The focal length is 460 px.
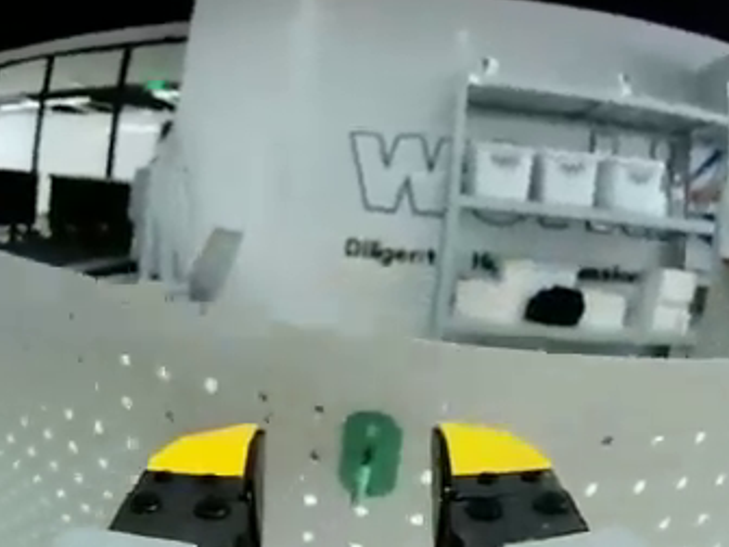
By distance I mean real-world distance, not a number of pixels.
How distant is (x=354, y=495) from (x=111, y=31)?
429.3 centimetres

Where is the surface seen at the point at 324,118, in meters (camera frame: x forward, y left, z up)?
(2.629, 0.238, 0.923)

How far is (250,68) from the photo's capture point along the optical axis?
2.477 metres

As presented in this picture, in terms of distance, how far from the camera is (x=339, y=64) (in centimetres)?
257.3

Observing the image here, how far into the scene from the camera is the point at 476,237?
2.557m

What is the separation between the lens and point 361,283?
272.6 centimetres

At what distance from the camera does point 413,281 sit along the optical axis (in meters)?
2.680

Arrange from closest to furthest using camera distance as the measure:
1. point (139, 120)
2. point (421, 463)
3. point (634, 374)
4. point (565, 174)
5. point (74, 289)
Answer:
1. point (634, 374)
2. point (421, 463)
3. point (74, 289)
4. point (565, 174)
5. point (139, 120)

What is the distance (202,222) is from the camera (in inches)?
101.74

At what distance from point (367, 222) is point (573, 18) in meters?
1.833

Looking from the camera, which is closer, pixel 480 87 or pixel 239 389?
pixel 239 389

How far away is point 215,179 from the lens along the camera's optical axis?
2.559m

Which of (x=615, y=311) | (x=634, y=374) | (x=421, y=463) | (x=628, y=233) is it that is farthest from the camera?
(x=628, y=233)

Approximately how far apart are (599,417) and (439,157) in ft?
8.285

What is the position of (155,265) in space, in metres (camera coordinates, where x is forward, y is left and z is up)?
(2.471, 1.207, 0.020)

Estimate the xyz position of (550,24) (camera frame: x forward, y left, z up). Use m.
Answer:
(2.344, -1.159, 1.476)

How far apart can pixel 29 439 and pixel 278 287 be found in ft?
8.406

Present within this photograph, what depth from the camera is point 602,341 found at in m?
2.129

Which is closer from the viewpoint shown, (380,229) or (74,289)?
(74,289)

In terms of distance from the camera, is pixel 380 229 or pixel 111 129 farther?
pixel 111 129

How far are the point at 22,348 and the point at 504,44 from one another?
2.801 m

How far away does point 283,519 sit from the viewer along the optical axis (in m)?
0.209

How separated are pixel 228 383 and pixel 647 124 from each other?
2703 mm
